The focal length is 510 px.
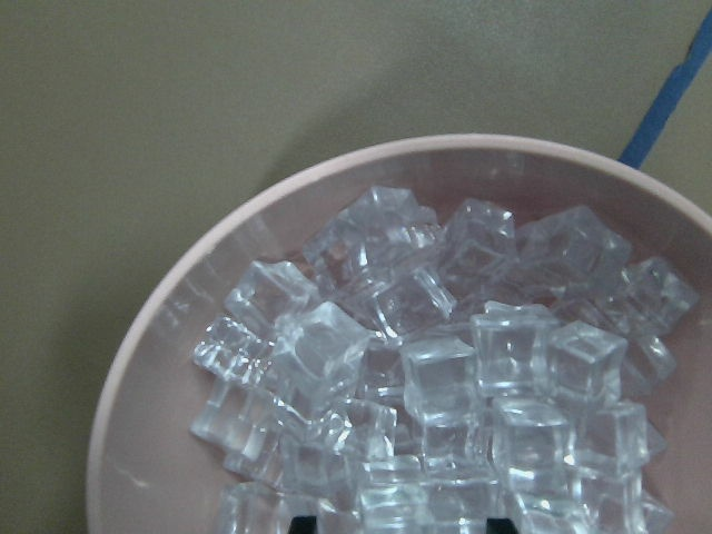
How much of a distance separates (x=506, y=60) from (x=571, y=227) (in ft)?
0.307

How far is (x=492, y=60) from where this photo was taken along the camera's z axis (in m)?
0.219

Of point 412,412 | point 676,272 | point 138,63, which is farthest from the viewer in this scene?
point 138,63

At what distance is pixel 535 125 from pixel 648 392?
116 millimetres

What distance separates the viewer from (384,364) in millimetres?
179

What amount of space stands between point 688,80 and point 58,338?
299mm

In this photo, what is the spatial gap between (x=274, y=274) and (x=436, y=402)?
0.228ft

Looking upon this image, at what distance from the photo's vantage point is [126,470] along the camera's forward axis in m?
0.149

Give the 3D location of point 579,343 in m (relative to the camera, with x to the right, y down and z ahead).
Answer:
(0.073, 0.026, 0.170)

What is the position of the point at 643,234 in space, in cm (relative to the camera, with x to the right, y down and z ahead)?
(8.5, -0.9, 15.3)

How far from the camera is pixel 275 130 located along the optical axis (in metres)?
0.221

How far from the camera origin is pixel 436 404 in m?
0.173

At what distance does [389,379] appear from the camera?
179mm

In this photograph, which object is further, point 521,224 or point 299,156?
point 299,156

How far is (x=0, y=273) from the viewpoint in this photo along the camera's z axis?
22.7 centimetres

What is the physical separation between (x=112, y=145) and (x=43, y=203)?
1.57 inches

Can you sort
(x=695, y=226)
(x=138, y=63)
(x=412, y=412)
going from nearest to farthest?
(x=695, y=226) → (x=412, y=412) → (x=138, y=63)

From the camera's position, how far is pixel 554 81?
22.1cm

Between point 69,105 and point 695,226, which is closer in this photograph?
point 695,226

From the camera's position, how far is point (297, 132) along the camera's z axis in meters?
0.222

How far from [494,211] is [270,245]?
77 mm

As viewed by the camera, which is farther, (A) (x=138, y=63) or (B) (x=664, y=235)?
(A) (x=138, y=63)

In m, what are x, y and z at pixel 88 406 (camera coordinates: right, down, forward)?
(-0.123, 0.064, 0.234)
